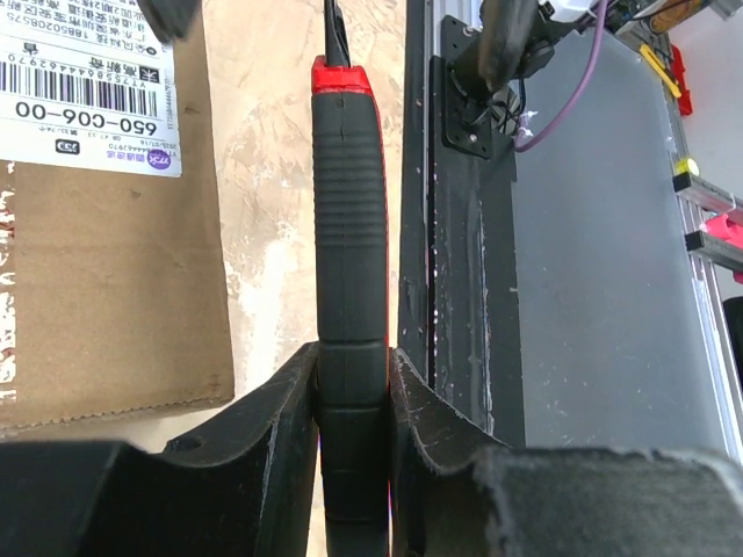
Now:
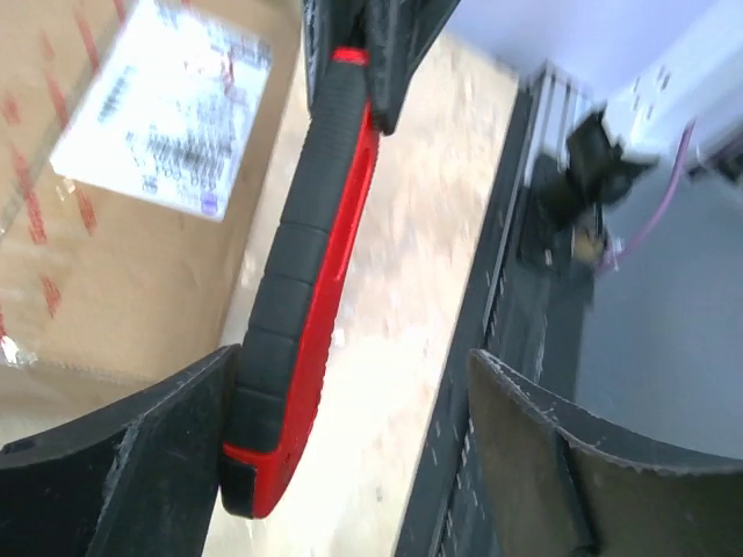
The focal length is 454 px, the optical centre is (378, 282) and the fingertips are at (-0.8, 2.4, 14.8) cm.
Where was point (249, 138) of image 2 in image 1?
[173, 47]
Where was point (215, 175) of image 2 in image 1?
[149, 111]
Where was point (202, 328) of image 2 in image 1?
[210, 323]
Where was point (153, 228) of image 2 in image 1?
[97, 205]
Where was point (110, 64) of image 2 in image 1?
out of view
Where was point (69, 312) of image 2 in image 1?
[33, 350]
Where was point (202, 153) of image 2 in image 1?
[119, 81]
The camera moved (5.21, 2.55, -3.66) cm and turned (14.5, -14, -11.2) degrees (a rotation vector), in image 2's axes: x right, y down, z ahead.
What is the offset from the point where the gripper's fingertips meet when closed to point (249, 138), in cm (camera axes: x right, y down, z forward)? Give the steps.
Same point in image 1: (173, 47)
Lens distortion: small
Corrected for the turn = (173, 47) rotated by (-14.5, 14, 11.2) degrees = (338, 168)
Shift in x = 338 − 249 = 89 px
Pixels from centre = 338 − 378 = -40 px
Depth = (focal length × move right − pixels from centre × move ahead) / shift = (454 × 5.21 − (-40) × (-3.66)) / 89 = (2365.34 − 146.4) / 89 = 2218.94 / 89 = 24.9 cm
Right of the camera = (x − centre x) × depth / focal length = (249 − 378) × 24.9 / 454 = -7.1 cm
Down from the camera = (y − centre y) × depth / focal length = (138 − 282) × 24.9 / 454 = -7.9 cm
Offset = (right, down, depth) − fingertips = (-7.1, -7.9, 24.9) − (-0.8, 2.4, 14.8) = (-6.3, -10.3, 10.1) cm
Between the fingers? no
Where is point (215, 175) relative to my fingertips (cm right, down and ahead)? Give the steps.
Same point in image 1: (149, 111)
Lens distortion: small
Corrected for the turn = (149, 111) rotated by (-14.5, 14, 11.2) degrees = (306, 216)
Shift in x = 306 − 215 = 91 px
Pixels from centre = 306 − 378 = -72 px
Depth = (focal length × move right − pixels from centre × move ahead) / shift = (454 × 5.21 − (-72) × (-3.66)) / 91 = (2365.34 − 263.52) / 91 = 2101.82 / 91 = 23.1 cm
Right of the camera = (x − centre x) × depth / focal length = (215 − 378) × 23.1 / 454 = -8.3 cm
Down from the camera = (y − centre y) × depth / focal length = (175 − 282) × 23.1 / 454 = -5.4 cm
Offset = (right, down, depth) − fingertips = (-8.3, -5.4, 23.1) − (-0.8, 2.4, 14.8) = (-7.5, -7.8, 8.3) cm
Between the fingers? no
